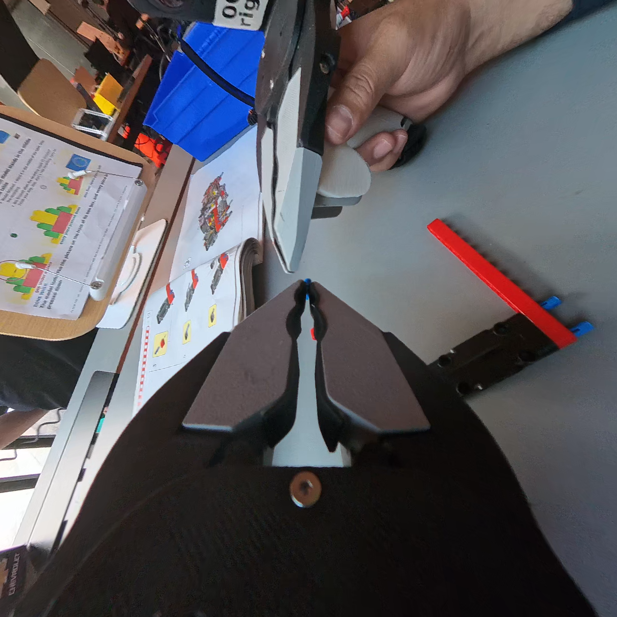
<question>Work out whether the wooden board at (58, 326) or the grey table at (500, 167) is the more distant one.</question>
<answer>the wooden board</answer>
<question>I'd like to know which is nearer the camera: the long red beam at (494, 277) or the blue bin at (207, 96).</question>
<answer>the long red beam</answer>
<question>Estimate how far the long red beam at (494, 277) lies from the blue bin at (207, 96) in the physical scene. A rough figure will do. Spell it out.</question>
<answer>four hundred sixty millimetres</answer>
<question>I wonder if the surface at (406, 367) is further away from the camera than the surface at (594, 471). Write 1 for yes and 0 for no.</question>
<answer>0</answer>
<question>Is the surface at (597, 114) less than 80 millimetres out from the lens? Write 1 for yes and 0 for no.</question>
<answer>0</answer>
